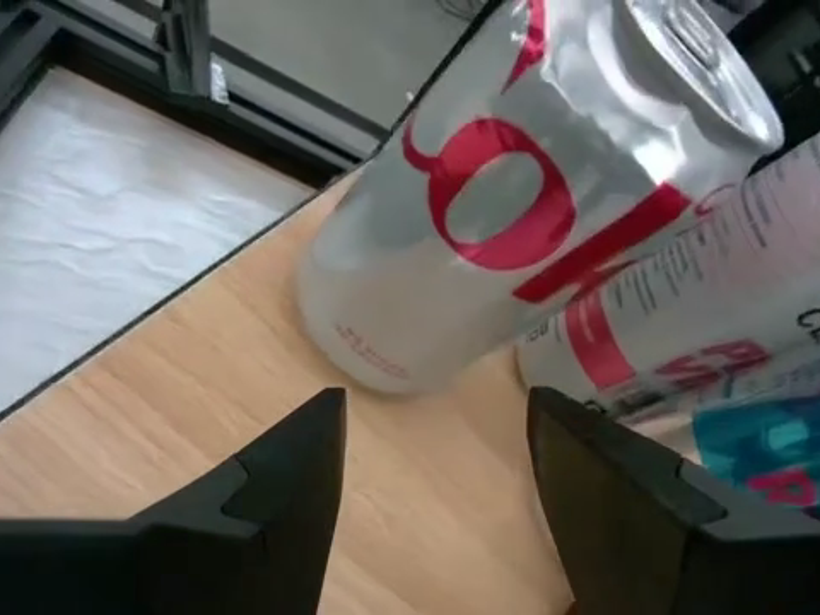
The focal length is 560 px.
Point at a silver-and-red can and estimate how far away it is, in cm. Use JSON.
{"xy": [499, 205], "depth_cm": 11.5}
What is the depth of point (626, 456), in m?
0.07
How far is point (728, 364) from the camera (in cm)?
16.7
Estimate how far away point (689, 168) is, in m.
0.10
